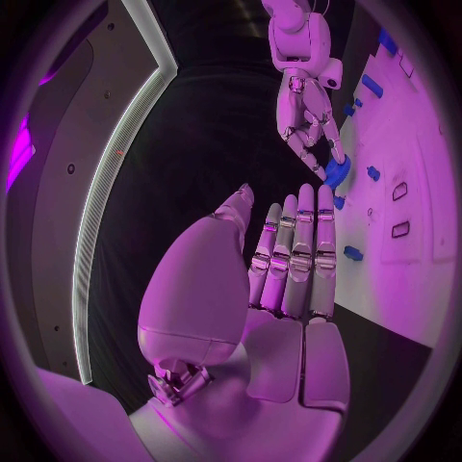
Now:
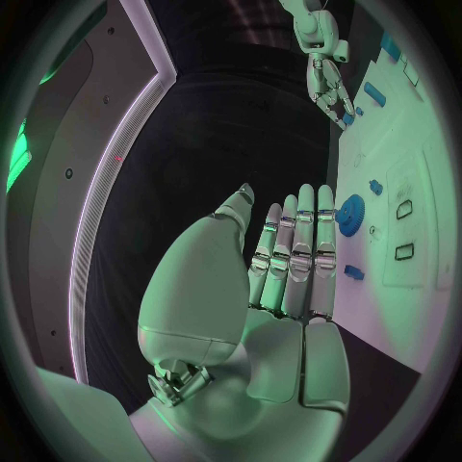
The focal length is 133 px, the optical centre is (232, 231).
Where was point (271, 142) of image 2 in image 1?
[273, 134]
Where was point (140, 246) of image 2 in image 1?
[143, 239]
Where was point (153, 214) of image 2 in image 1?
[156, 206]
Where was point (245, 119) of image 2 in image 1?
[247, 112]
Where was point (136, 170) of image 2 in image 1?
[138, 164]
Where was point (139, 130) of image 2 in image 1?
[140, 125]
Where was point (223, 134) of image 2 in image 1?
[225, 126]
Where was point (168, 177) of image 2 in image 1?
[171, 170]
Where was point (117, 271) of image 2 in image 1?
[121, 265]
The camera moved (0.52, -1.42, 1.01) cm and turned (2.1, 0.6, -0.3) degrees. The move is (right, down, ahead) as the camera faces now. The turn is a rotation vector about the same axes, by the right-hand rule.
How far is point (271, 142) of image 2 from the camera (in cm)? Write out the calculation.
Same point in image 1: (273, 134)
Lens distortion: too large to triangulate
Depth by eye ≈ 61.8 cm
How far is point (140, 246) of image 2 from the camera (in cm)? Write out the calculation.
Same point in image 1: (143, 239)
Lens distortion: too large to triangulate
Depth by eye ≈ 65.8 cm
